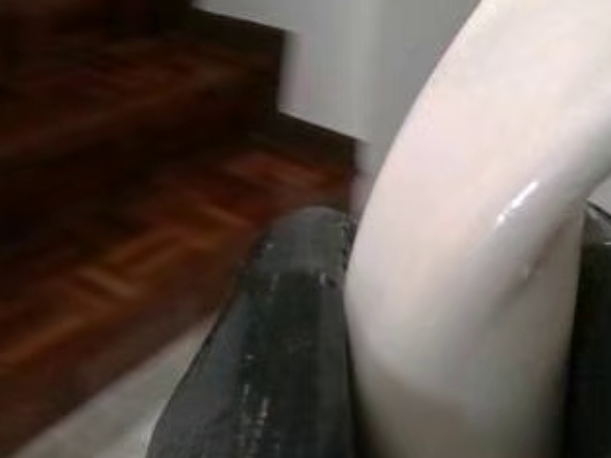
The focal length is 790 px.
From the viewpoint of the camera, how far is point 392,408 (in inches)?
2.51

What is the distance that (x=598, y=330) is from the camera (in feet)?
0.212

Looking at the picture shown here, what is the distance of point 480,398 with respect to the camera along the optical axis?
0.062 meters

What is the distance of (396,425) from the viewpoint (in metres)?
0.065

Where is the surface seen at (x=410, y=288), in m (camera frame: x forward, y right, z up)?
(0.059, 0.008, -0.004)

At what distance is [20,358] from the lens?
3.067 feet

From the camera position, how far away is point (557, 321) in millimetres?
62

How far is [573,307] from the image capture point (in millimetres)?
64

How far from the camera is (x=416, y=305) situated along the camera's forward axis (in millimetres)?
59

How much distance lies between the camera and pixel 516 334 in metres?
0.060

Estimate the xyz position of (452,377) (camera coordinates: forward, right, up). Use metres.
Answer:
(0.061, 0.012, -0.012)
